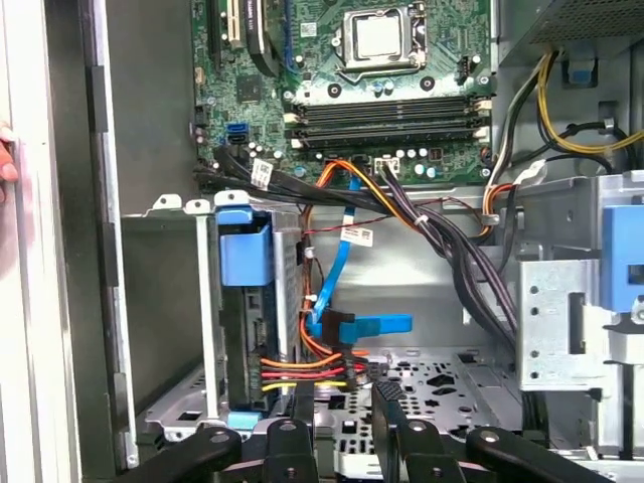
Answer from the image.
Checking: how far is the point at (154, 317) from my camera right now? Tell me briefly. 266 millimeters, roughly.
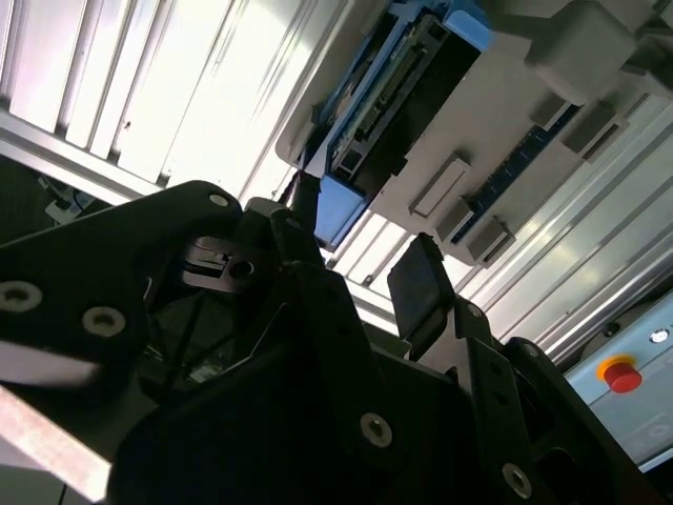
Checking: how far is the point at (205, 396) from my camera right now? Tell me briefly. 68 millimeters, roughly.
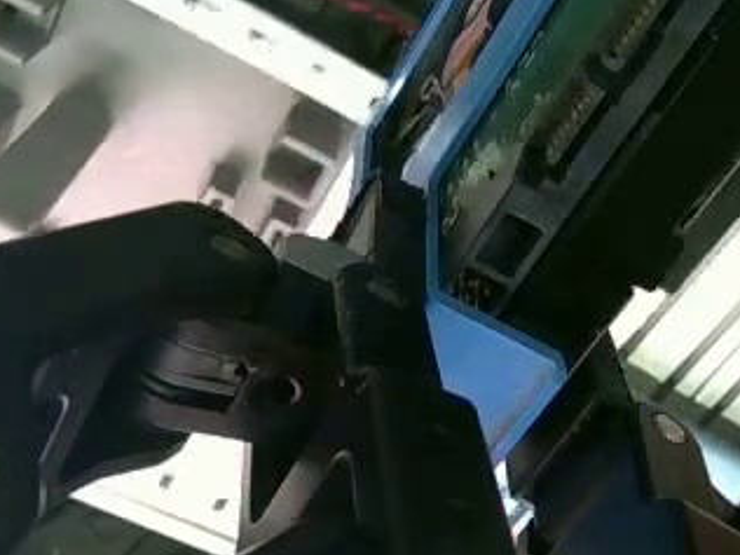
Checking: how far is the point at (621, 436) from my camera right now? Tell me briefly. 125 millimeters, roughly.
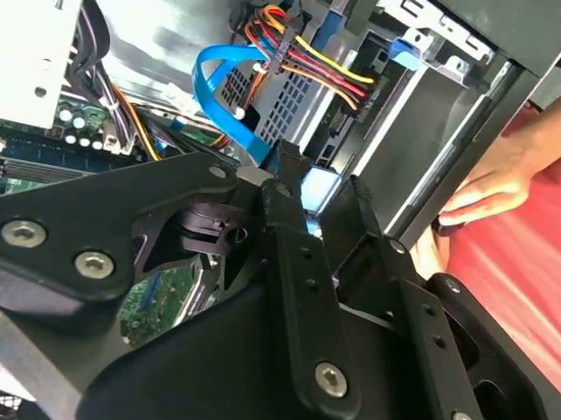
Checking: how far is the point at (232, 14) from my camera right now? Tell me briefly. 280 millimeters, roughly.
